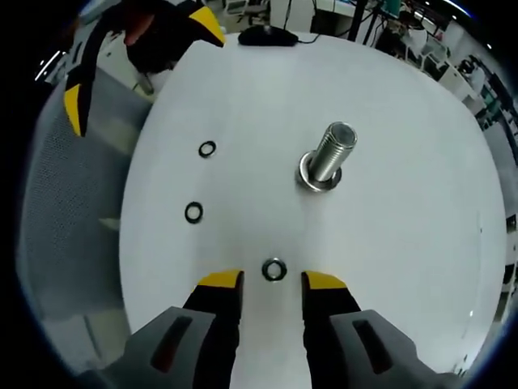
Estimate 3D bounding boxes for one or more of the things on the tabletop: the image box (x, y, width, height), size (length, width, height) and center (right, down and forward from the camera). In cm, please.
1. silver metal bolt: [298, 122, 59, 70]; [3.4, 2.6, 6.7]; [4.4, -2.1, 11.3] cm

